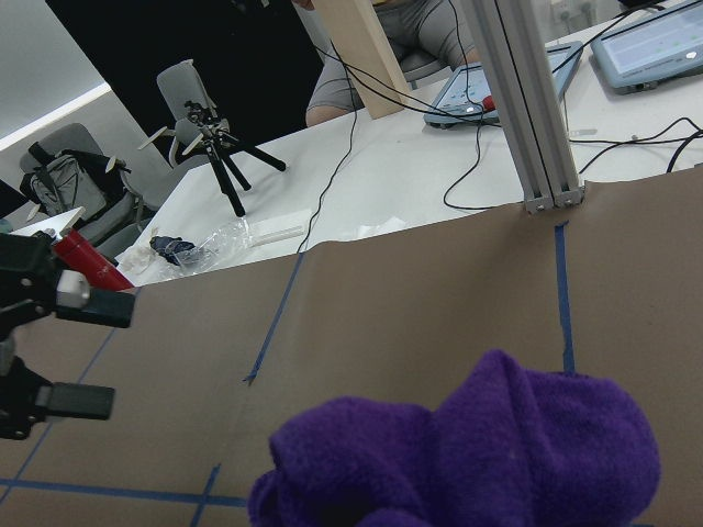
From where the picture was taken, pixel 190,270 is about 46.2 inches away.
Pixel 445,35 sits deeper in the scene than pixel 244,490, by 32.8 inches.
Along the camera's viewing axis, pixel 201,475 is 23.8 inches out.
